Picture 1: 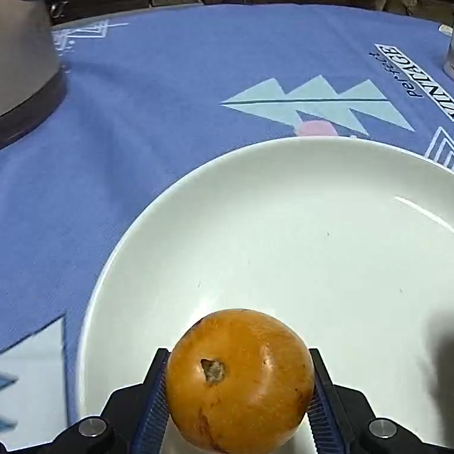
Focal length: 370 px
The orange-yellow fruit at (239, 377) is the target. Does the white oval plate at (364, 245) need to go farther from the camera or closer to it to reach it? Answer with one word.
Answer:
closer
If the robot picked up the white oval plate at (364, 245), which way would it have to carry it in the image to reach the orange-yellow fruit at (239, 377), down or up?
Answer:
down
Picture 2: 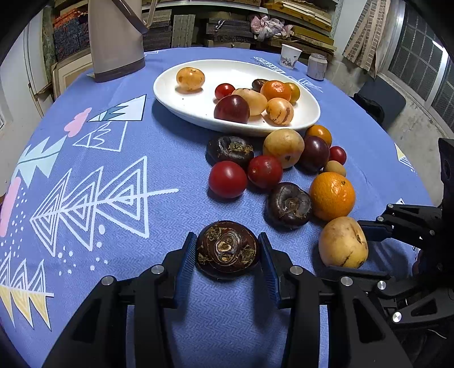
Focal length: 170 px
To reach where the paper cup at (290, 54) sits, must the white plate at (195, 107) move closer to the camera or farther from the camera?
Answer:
farther
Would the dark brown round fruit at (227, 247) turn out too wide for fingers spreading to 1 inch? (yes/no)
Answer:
yes
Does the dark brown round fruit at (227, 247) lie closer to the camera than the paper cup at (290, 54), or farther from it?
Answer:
closer
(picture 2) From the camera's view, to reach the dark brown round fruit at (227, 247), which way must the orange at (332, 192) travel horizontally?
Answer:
left
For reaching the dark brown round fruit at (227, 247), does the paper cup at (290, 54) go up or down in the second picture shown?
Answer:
down
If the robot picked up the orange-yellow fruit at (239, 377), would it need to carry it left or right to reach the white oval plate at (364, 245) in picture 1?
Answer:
right
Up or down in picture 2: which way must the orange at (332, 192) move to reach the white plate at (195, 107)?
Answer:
up
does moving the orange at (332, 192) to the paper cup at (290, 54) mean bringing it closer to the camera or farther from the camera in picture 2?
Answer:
farther
